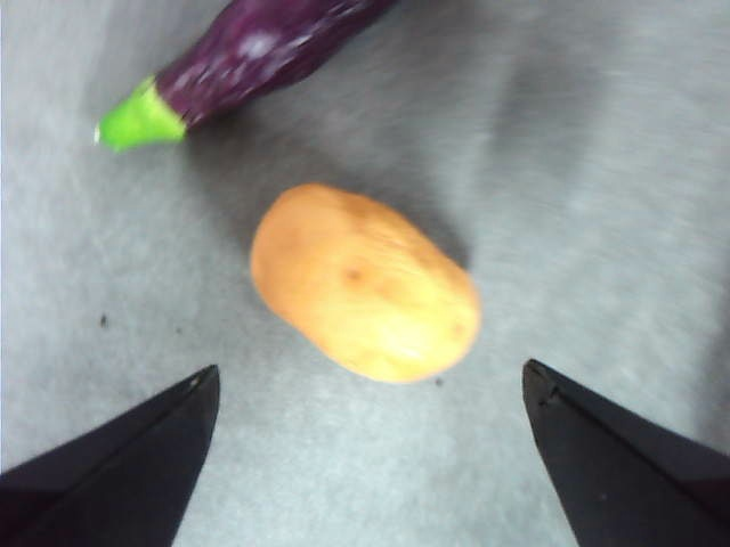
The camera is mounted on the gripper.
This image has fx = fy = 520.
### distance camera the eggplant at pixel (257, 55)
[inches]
6.9 inches

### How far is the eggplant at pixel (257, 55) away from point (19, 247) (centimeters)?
11.9 centimeters

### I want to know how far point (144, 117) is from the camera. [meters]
0.180 meters

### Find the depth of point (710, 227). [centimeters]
25.8 centimeters

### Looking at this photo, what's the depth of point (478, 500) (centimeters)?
26.3 centimeters

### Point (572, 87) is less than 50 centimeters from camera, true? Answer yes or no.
yes

